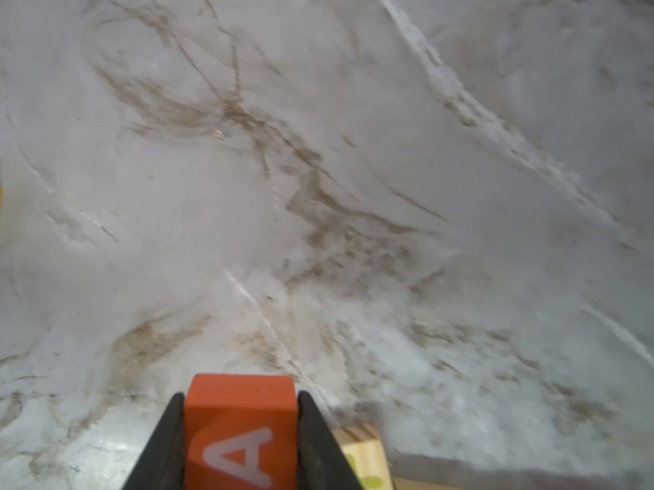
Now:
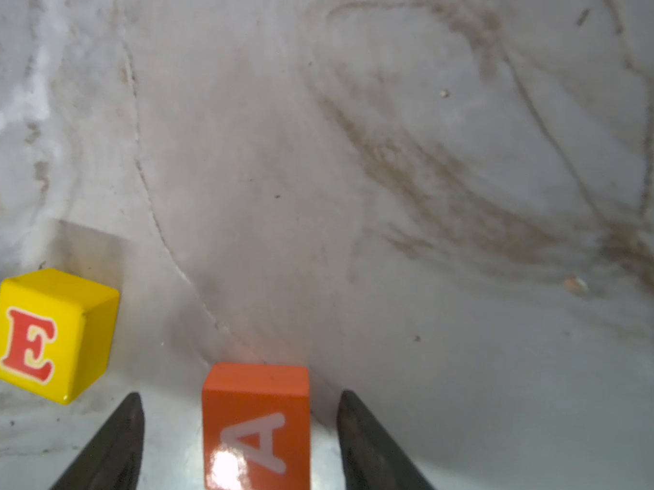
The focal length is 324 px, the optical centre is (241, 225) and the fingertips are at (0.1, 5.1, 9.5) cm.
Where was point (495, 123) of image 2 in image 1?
[172, 65]
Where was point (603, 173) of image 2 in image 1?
[219, 78]
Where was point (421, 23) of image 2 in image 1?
[135, 25]
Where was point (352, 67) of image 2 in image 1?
[107, 50]
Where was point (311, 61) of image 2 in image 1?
[88, 50]
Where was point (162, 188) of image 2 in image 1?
[21, 126]
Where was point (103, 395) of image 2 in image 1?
out of view
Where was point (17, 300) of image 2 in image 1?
out of view
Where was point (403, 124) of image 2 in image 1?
[132, 72]
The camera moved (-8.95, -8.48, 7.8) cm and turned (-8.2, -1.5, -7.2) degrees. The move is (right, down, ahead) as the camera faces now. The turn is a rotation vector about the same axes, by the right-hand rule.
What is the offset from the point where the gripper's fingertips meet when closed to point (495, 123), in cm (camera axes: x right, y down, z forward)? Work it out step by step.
In image 1: (172, 65)
Lens distortion: small
With the camera's turn undone = (172, 65) rotated by (8.2, 1.5, 7.2) degrees = (200, -4)
Parallax in x = 200 − 495 = -295 px
Pixels from centre = 200 − 241 = -41 px
Depth = (focal length × move right − pixels from centre × move ahead) / parallax = (324 × (-8.95) − (-41) × 7.8) / (-295) = (-2899.8 − (-319.8)) / (-295) = -2580 / (-295) = 8.7 cm
Right of the camera ≈ 6.9 cm
Down from the camera ≈ -2.6 cm
Offset = (right, down, depth) − fingertips = (6.9, -2.6, 8.7) − (0.1, 5.1, 9.5) = (6.8, -7.7, -0.8) cm
Would the fingertips close on that exact spot? no
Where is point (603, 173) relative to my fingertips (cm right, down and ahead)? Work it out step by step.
In image 1: (219, 78)
Lens distortion: small
With the camera's turn undone = (219, 78) rotated by (8.2, 1.5, 7.2) degrees = (249, 17)
Parallax in x = 249 − 603 = -354 px
Pixels from centre = 249 − 241 = 8 px
Depth = (focal length × move right − pixels from centre × move ahead) / parallax = (324 × (-8.95) − 8 × 7.8) / (-354) = (-2899.8 − 62.4) / (-354) = -2962.2 / (-354) = 8.4 cm
Right of the camera = (x − centre x) × depth / focal length = (603 − 241) × 8.4 / 324 = 9.4 cm
Down from the camera = (y − centre y) × depth / focal length = (173 − 225) × 8.4 / 324 = -1.3 cm
Offset = (right, down, depth) − fingertips = (9.4, -1.3, 8.4) − (0.1, 5.1, 9.5) = (9.3, -6.4, -1.1) cm
Would the fingertips close on that exact spot? no
